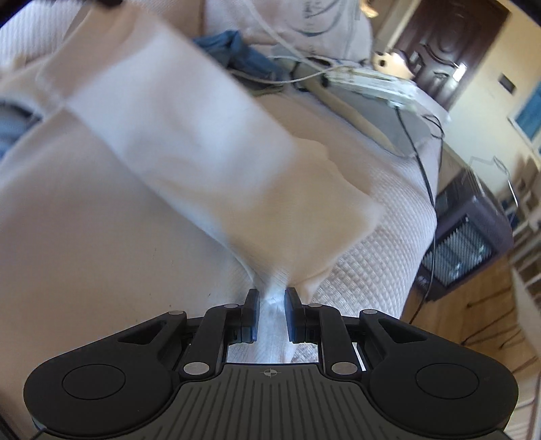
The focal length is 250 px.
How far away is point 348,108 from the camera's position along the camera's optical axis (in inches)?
16.60

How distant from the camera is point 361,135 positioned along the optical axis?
42.5cm

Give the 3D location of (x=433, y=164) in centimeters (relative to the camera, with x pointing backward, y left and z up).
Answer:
(-54.7, -42.4, 17.9)

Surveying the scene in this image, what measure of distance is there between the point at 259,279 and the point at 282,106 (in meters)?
0.330

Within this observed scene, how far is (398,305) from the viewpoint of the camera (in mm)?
248

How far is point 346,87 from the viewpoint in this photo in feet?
1.366

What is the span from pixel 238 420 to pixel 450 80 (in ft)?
11.534

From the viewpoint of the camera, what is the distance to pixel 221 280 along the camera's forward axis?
0.161m

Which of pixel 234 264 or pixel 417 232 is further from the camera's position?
pixel 417 232

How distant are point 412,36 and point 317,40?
8.485ft

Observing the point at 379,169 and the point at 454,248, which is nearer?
the point at 379,169

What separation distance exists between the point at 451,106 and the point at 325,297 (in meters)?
3.351

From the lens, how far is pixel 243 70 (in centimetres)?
42.4

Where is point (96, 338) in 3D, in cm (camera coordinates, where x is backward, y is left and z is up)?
(-11.1, 10.1, -6.1)

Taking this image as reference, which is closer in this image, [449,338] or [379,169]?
[379,169]

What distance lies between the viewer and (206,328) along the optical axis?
77 millimetres

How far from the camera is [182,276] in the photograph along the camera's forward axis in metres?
0.157
